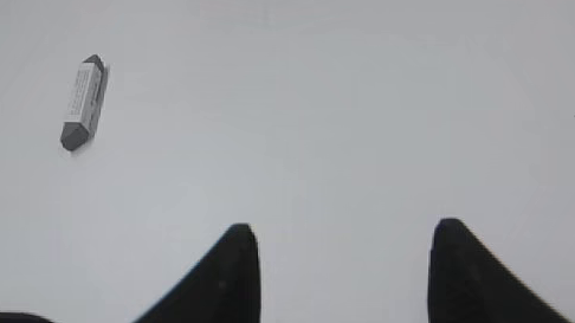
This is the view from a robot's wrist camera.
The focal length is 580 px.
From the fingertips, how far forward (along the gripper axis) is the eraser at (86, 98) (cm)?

About 24.8 centimetres along the axis.

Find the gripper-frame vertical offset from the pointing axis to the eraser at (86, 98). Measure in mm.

For the arm to point straight at the eraser at (86, 98), its up/down shift in the end effector's frame is 51 millimetres down.

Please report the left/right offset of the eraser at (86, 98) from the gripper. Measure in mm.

158 millimetres to the left to line up with the eraser at (86, 98).

